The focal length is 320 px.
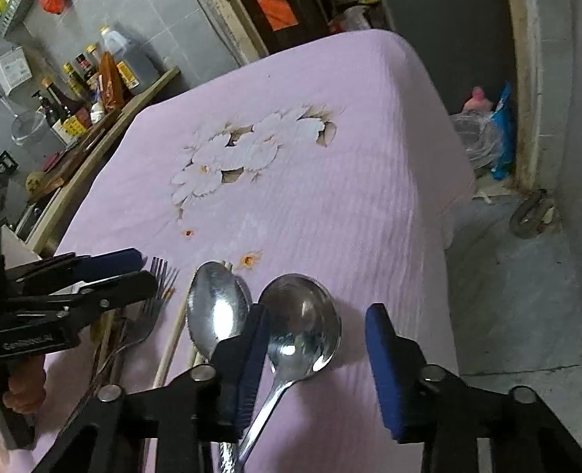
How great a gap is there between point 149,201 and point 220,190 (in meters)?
0.110

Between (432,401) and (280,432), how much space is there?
78mm

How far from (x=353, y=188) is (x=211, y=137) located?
214mm

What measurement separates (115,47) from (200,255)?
2.801 ft

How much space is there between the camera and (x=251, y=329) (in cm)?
10.3

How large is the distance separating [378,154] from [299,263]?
9.3cm

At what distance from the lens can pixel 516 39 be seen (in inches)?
20.78

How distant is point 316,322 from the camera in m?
0.122

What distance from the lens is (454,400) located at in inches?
2.57

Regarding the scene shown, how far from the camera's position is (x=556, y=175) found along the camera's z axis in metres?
0.731

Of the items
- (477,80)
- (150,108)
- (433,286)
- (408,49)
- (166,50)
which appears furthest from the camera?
(477,80)

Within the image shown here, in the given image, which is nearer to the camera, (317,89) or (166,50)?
(317,89)

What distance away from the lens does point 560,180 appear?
0.717 m

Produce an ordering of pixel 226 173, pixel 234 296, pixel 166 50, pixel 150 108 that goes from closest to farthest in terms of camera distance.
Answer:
pixel 234 296 < pixel 226 173 < pixel 150 108 < pixel 166 50

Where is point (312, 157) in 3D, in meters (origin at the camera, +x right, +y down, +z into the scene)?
(0.015, -0.058, 0.229)

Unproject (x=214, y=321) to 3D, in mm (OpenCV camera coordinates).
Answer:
(-39, 43, 154)

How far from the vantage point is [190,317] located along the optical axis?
0.531ft

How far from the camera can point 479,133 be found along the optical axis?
928mm

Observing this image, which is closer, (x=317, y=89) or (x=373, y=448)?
(x=373, y=448)

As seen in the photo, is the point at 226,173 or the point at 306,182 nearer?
the point at 306,182

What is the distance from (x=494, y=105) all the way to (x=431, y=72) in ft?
0.969

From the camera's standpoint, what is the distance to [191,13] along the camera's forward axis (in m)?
0.667

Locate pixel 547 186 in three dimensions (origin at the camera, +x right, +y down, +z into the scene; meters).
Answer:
(0.833, -0.162, 0.781)
